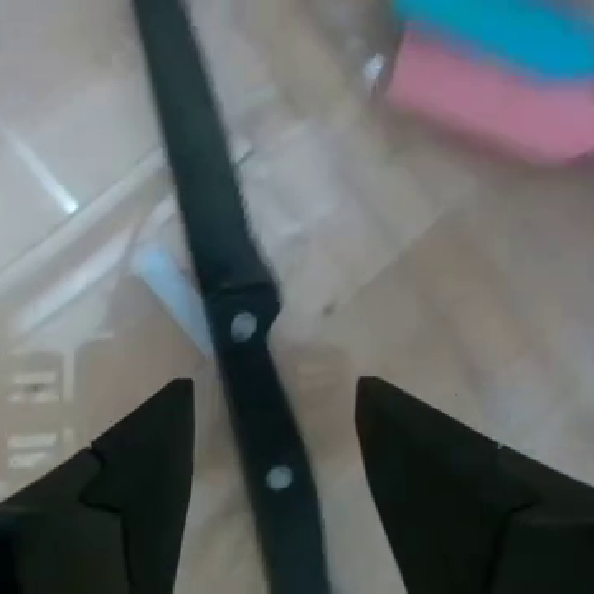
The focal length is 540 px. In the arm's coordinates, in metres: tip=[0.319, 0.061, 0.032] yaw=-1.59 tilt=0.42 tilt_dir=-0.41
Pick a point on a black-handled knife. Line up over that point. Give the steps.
Black-handled knife: pixel (218, 282)
Spot straight below the gripper: (241, 381)
Offset right in the image ≈ -0.006 m
Offset up in the image ≈ 0.026 m
Image right, in the arm's axes = (cos(yaw), sin(yaw)) = (cos(-1.59), sin(-1.59)) = (-0.019, -1.000)
Image up, in the arm's axes = (-sin(yaw), cos(yaw)) = (1.000, -0.019)
Move = offset right × image right + offset up × image up = -0.006 × (-0.019, -1.000) + 0.026 × (1.000, -0.019) = (0.026, 0.006) m
Goal = tip + move = (0.319, 0.061) + (0.026, 0.006) = (0.345, 0.067) m
Distance to move = √(0.026² + 0.006²) = 0.027 m
Lined up already (within 0.02 m)? 0.027 ≥ 0.02, so no
